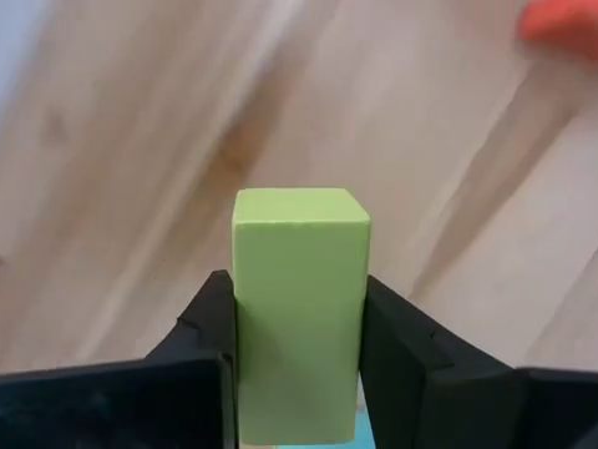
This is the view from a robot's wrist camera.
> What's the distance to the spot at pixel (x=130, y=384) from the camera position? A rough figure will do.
~4 cm
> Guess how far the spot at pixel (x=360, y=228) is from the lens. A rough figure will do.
~9 cm
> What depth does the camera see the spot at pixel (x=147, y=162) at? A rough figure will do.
~15 cm
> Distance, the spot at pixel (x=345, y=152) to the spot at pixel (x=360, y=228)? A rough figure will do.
~9 cm
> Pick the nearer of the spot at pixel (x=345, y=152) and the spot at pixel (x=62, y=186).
The spot at pixel (x=62, y=186)
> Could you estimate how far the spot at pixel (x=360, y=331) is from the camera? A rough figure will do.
~9 cm
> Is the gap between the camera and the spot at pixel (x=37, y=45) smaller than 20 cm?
Yes
